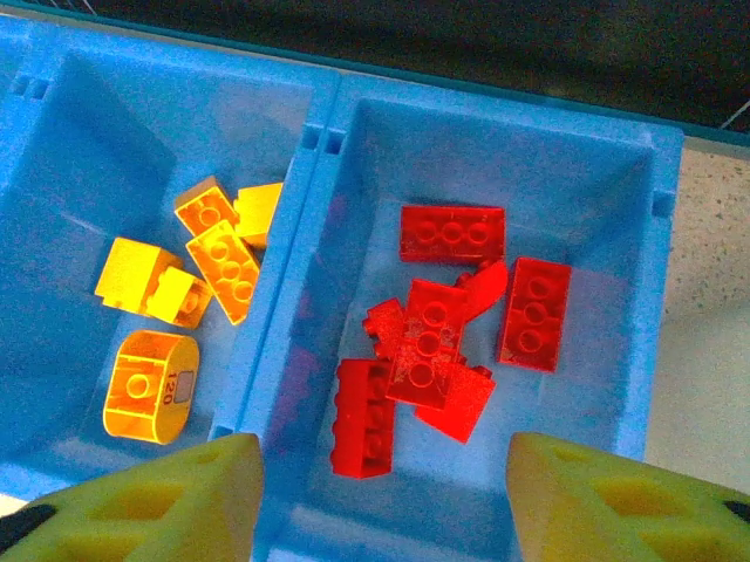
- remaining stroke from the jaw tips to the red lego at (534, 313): 16.7cm
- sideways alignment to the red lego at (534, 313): right: 9.1cm
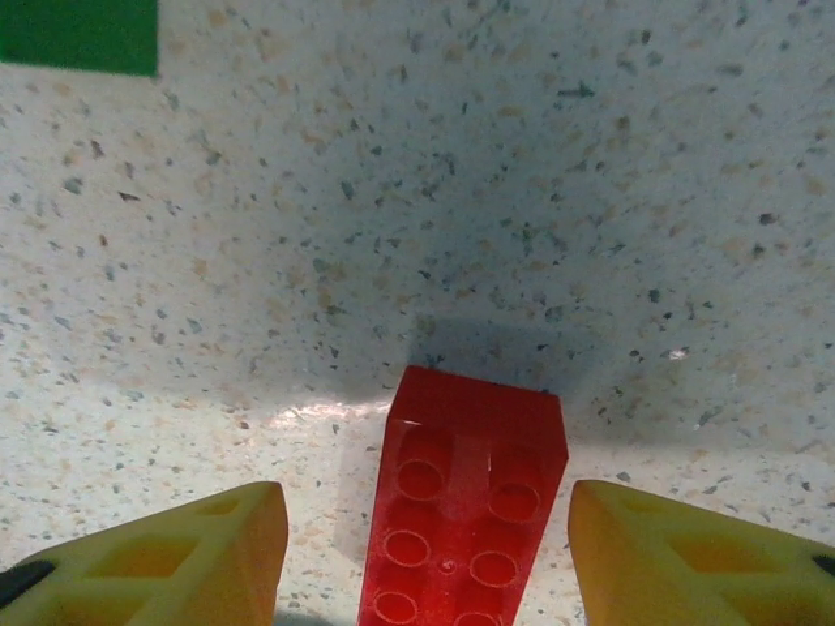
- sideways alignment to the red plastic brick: right: 0.8cm
